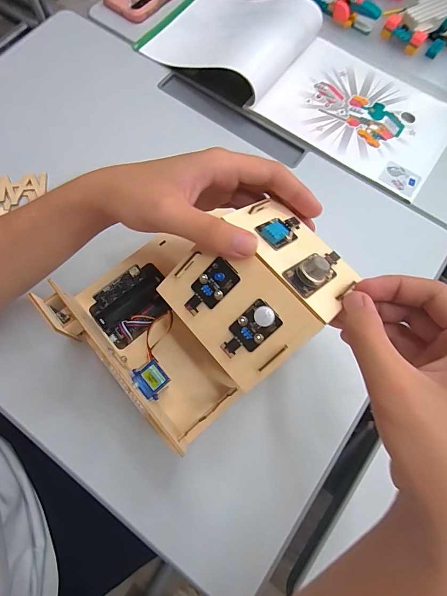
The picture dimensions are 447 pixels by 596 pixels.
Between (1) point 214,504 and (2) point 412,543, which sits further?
(1) point 214,504

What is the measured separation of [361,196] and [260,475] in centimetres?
37.1

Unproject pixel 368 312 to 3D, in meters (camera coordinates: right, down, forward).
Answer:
(0.089, 0.009, 0.202)

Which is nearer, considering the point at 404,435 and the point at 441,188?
the point at 404,435

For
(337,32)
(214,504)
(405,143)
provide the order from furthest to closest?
1. (337,32)
2. (405,143)
3. (214,504)

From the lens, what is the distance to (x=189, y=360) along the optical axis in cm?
30.5

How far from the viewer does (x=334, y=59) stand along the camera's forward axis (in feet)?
1.610

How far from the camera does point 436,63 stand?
503 millimetres

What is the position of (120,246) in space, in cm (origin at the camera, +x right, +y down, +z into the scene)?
(-13.1, -6.5, 39.9)

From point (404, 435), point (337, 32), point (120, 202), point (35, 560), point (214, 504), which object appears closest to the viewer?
point (404, 435)

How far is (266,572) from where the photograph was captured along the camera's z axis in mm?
307

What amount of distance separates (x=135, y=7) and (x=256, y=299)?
555 mm

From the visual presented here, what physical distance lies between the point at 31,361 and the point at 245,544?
11.38 inches

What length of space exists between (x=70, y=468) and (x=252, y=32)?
0.609 m

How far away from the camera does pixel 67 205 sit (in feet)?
0.797

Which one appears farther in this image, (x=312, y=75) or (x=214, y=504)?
(x=312, y=75)

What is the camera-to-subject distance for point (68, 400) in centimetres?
33.8

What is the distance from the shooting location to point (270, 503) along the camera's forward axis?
1.050 feet

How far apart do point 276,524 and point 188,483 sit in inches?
3.64

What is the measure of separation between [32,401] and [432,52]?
2.389 ft

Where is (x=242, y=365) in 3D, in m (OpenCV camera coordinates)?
(0.013, 0.047, 0.223)

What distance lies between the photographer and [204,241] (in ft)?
0.691

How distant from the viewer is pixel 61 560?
1.524 ft
